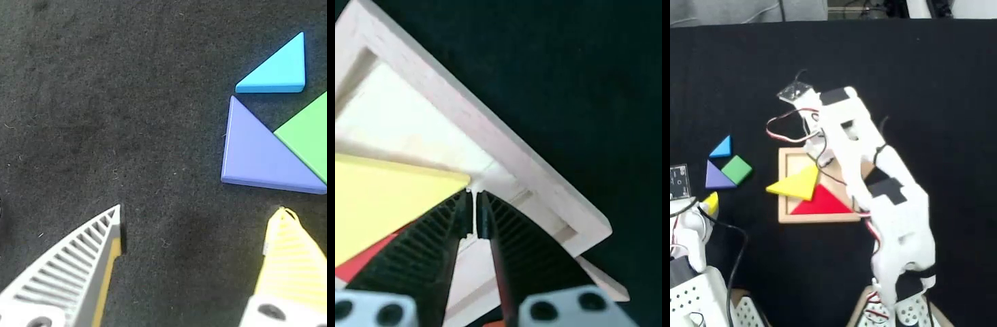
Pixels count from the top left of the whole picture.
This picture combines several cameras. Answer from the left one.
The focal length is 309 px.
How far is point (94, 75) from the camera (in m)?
0.197
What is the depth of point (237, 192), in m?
0.154
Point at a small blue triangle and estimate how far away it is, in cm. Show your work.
Location: (279, 68)
Endpoints: (267, 59), (294, 92)
Size in pixels = √((294 - 267)² + (92 - 59)²) = 43 px
Actual size ≈ 2.2 cm
Distance = focal length · actual size / size in pixels = 309 · 2.2 / 43 = 15.8 cm
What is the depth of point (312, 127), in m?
0.146
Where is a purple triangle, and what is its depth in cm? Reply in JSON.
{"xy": [255, 156], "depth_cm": 14.7}
